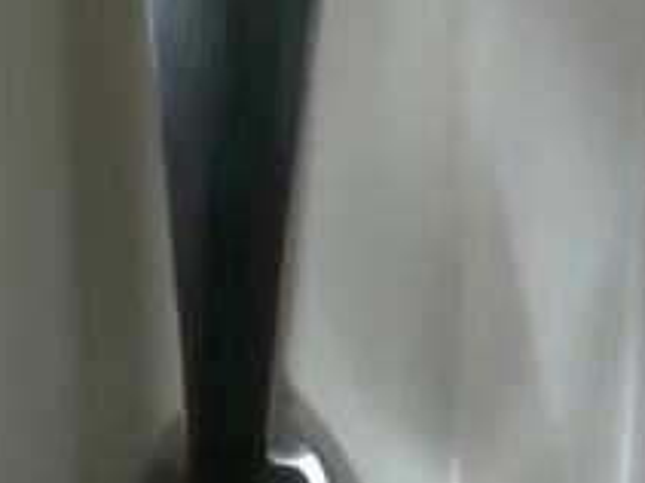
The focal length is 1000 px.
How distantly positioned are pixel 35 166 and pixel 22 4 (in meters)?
0.03

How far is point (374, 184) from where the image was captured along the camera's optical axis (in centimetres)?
19.2

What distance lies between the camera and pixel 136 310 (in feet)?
0.62

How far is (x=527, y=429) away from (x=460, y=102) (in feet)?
0.22

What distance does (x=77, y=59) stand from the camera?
0.17 m

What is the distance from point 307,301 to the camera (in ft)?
0.64

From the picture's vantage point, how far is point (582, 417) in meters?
0.20

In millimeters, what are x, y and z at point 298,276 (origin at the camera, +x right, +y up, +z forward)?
(-5, -6, 194)

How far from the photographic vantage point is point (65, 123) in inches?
7.00

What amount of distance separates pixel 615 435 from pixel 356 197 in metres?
0.07

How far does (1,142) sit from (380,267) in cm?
7.6

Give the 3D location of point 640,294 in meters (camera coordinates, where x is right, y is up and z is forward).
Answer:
(0.061, -0.010, 0.201)

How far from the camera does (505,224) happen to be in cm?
19.5

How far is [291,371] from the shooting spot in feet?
0.65

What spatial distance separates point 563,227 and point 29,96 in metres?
0.10

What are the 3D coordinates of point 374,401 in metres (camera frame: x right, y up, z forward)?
(0.010, -0.031, 0.201)

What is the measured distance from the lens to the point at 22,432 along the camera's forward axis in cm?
19.0

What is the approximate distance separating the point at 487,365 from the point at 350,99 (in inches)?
2.31
